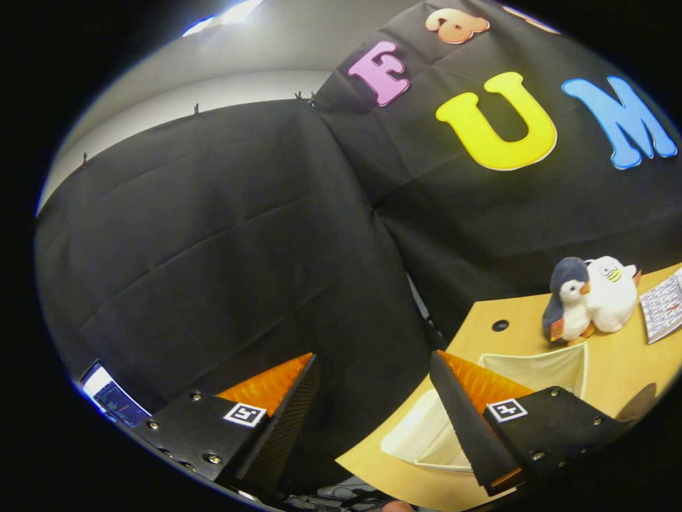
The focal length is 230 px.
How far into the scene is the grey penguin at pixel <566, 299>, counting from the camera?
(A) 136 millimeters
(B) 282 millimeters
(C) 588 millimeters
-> (B) 282 millimeters
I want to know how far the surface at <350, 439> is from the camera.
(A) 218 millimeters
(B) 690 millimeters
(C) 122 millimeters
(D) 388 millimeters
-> (B) 690 millimeters
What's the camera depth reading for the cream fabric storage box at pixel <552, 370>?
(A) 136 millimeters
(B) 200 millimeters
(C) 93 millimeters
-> (B) 200 millimeters
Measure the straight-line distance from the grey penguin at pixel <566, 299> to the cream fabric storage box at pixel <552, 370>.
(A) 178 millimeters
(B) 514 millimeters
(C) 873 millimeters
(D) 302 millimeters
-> (A) 178 millimeters
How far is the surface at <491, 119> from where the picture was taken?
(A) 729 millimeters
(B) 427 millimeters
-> (B) 427 millimeters
